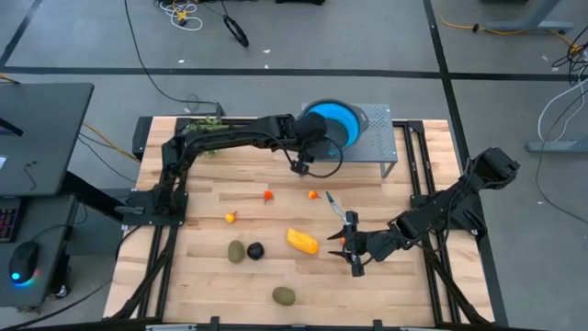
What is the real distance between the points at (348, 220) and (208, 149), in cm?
43.2
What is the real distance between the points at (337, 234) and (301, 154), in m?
0.258
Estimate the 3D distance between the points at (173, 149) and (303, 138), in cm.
32.4
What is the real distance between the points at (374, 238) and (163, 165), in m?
0.541
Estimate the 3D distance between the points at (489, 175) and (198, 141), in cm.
69.3
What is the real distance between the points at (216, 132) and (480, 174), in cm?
65.3
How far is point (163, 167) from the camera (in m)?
0.707
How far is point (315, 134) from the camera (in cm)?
73.5
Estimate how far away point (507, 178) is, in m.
0.671
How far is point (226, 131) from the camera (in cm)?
70.2
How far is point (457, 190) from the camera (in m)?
0.681
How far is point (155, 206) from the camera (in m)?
0.905
